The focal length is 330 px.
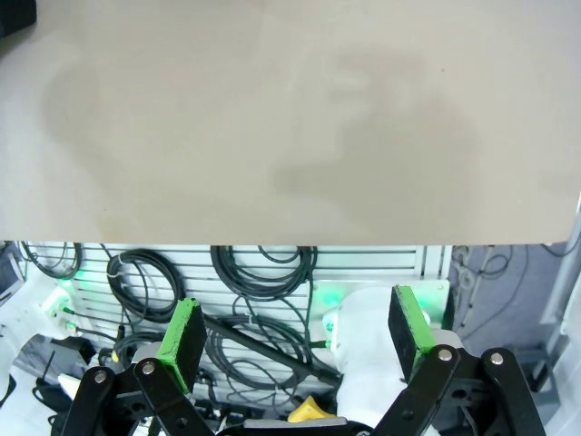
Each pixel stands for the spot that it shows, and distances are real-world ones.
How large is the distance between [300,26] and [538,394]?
1838mm

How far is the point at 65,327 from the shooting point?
0.686 metres

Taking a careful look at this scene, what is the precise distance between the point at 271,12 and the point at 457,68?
180mm

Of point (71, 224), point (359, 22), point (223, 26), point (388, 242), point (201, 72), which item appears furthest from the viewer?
point (71, 224)

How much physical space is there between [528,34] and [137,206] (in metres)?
0.481

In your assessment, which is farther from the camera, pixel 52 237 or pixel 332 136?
pixel 52 237

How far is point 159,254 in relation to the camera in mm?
597

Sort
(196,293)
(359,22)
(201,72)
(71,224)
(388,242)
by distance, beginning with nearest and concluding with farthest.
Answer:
(359,22), (201,72), (388,242), (71,224), (196,293)

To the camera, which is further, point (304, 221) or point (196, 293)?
point (196, 293)

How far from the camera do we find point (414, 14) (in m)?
0.239

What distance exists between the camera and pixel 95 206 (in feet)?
1.291

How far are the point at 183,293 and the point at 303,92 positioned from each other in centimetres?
47.5

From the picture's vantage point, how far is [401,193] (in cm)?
31.6

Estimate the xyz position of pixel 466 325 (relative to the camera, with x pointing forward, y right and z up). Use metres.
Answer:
(1.451, 0.883, -0.500)

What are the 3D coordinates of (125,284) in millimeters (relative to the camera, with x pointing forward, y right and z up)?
(645, -359, -126)

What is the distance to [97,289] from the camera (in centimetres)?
67.7

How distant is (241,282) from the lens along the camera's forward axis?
573mm

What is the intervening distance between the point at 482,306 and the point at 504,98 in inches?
57.10

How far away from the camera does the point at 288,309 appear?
592mm

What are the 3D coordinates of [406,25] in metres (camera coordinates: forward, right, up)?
(0.246, 0.104, 0.181)

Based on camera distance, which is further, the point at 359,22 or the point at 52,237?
the point at 52,237

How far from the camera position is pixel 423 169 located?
0.301 m

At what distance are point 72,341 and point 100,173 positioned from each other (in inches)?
25.89
